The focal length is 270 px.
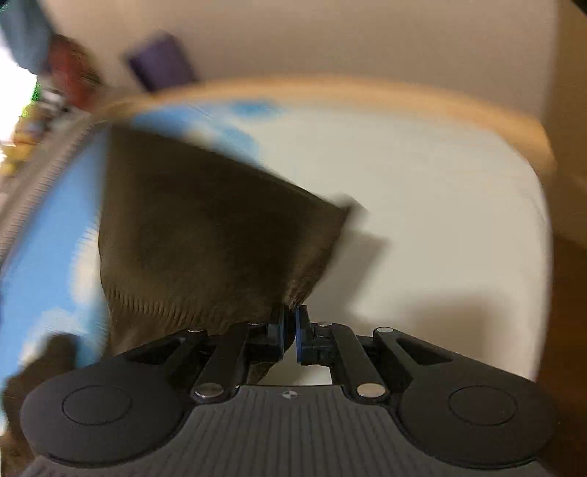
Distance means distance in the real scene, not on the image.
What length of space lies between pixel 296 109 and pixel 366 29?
1.339 feet

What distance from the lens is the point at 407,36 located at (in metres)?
0.51

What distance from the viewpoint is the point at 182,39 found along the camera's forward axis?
82.8cm

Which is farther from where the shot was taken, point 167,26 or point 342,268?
point 167,26

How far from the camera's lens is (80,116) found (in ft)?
2.86

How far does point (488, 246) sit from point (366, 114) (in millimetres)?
277

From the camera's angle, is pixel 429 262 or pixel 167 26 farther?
pixel 167 26

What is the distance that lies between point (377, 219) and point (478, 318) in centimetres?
14.7

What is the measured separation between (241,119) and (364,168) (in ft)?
0.95

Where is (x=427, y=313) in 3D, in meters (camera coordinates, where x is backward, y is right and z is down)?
(-0.212, 0.118, 0.057)

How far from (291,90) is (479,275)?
425 mm

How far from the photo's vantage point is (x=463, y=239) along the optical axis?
23.9 centimetres

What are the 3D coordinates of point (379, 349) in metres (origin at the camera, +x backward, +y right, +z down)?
(-0.084, 0.029, 0.034)

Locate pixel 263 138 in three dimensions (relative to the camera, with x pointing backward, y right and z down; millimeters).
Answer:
(-433, -46, -181)

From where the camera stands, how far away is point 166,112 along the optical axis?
641mm

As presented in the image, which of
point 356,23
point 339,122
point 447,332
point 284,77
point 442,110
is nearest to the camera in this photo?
point 447,332

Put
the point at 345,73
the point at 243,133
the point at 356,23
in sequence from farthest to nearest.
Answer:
the point at 345,73 → the point at 356,23 → the point at 243,133

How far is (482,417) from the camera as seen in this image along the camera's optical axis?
4.0 cm

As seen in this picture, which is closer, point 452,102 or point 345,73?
point 452,102

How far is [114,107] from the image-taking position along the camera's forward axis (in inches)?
38.99

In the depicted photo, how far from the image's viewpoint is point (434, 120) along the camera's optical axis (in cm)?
33.2

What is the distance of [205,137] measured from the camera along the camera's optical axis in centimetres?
50.0

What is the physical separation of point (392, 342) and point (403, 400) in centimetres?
3.1
